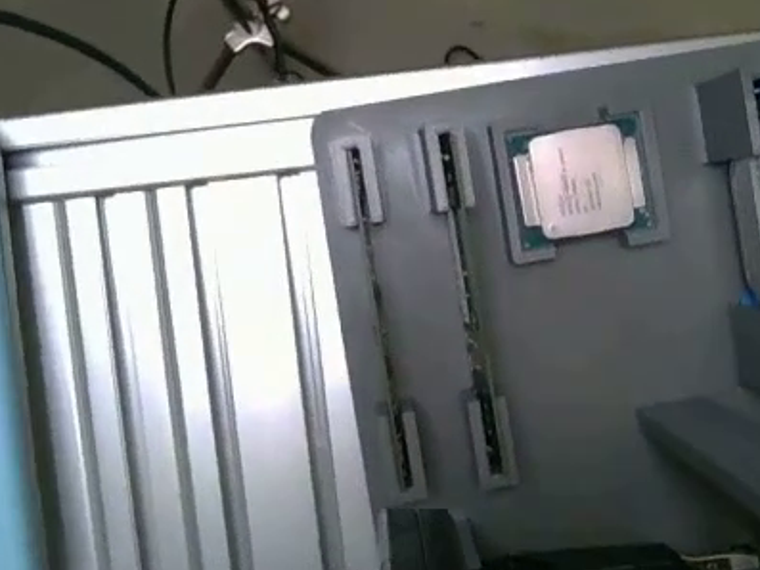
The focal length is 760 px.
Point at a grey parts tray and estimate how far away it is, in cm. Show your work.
Location: (600, 328)
Edge pixels: (346, 355), (740, 294)
Apparent size = √((740 − 346)² + (355 − 294)²) = 399 px
True size ≈ 16.6 cm
Distance from the camera = focal length × true size ÷ apparent size = 760 × 16.6 ÷ 399 = 31.6 cm
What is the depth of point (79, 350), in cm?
32.3
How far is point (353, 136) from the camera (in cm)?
29.0
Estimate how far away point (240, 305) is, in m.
0.322
